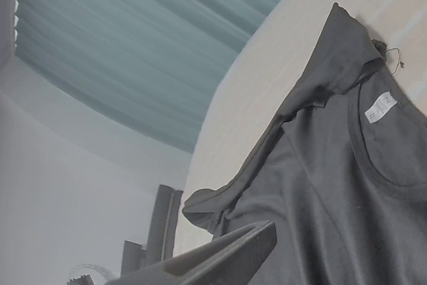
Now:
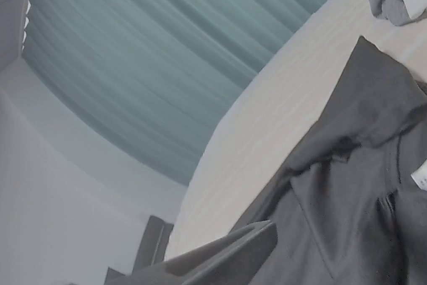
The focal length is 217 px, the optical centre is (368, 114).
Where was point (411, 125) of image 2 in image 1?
[368, 75]
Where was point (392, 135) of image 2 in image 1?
[354, 83]
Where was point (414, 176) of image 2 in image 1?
[366, 113]
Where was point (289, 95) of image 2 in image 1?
[281, 56]
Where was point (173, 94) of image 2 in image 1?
[171, 65]
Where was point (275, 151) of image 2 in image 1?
[270, 105]
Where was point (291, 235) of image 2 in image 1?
[283, 167]
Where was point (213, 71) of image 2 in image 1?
[209, 39]
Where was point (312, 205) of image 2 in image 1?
[297, 141]
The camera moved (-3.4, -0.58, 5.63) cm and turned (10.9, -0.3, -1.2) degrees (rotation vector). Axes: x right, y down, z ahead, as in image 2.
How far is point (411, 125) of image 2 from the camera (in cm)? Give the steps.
Same point in image 1: (368, 75)
Lens distortion: small
Without the rotation = (368, 75) rotated by (-10.9, 0.3, 1.2) degrees = (370, 117)
Shift in x = 370 - 411 = -41 px
Pixels from centre = 370 - 368 = 2 px
Depth = (focal length * move right - pixels from centre * move ahead) / shift = (217 * (-3.4) - 2 * 5.63) / (-41) = (-737.8 - 11.26) / (-41) = -749.06 / (-41) = 18.3 cm
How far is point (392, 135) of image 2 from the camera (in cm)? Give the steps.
Same point in image 1: (354, 83)
Lens distortion: small
Without the rotation = (354, 83) rotated by (-10.9, 0.3, 1.2) degrees = (355, 124)
Shift in x = 355 - 392 = -37 px
Pixels from centre = 355 - 368 = -13 px
Depth = (focal length * move right - pixels from centre * move ahead) / shift = (217 * (-3.4) - (-13) * 5.63) / (-37) = (-737.8 - (-73.19)) / (-37) = -664.61 / (-37) = 18.0 cm
